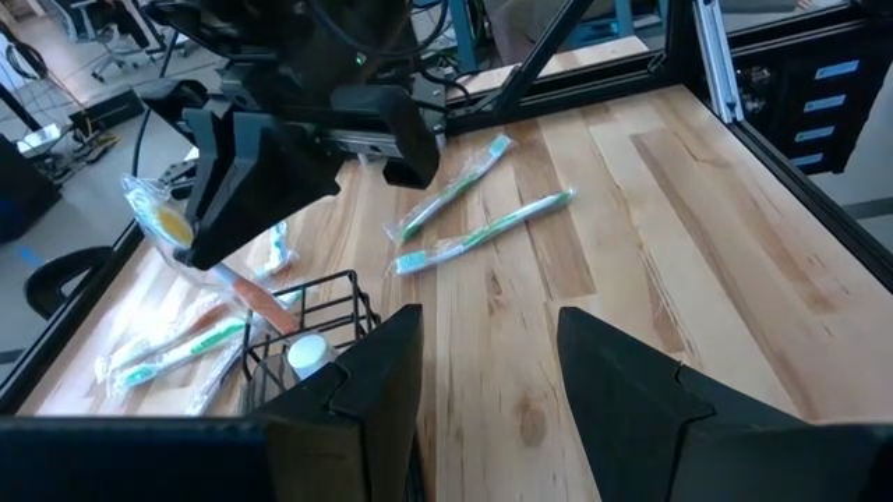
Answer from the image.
[request] If the gripper slid straight sideways into the white cap @ (311, 353), which side of the white cap @ (311, 353), as the camera sees it, would not take the hit, right or left?
A: left
B: right
[reply] A
[request] Suppose the picture is rotated 270 degrees clockwise. Is the white cap @ (311, 353) then in the top or bottom half?
A: bottom
B: top
[reply] A
